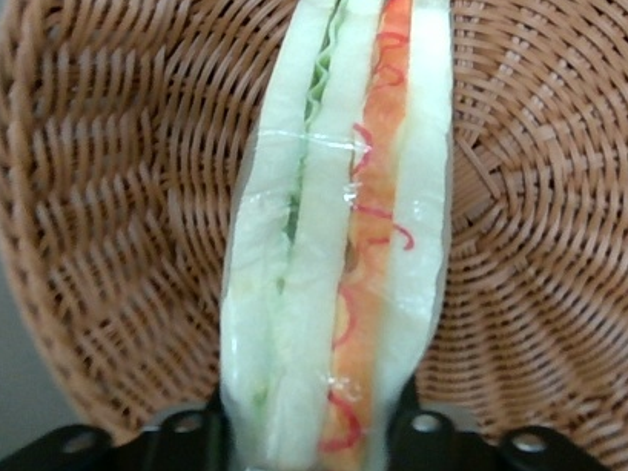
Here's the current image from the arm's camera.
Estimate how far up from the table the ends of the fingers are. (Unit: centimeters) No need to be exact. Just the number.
8

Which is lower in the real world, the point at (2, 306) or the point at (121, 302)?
point at (2, 306)

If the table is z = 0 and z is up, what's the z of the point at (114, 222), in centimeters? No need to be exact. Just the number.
3

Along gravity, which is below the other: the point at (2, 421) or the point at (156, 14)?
point at (2, 421)

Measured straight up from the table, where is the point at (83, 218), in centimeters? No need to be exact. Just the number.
4

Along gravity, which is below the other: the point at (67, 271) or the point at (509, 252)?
point at (509, 252)

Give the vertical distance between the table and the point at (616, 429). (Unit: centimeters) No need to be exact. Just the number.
3

